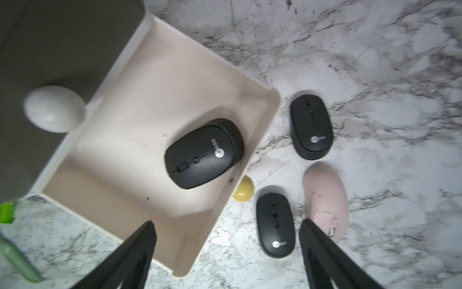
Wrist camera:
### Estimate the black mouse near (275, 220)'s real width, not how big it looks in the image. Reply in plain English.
Just about 0.056 meters.

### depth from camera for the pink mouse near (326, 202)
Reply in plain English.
It's about 0.238 meters away.

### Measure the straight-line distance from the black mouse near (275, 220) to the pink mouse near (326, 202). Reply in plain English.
Best guess: 0.079 meters.

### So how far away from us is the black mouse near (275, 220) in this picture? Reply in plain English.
About 0.250 meters from the camera.

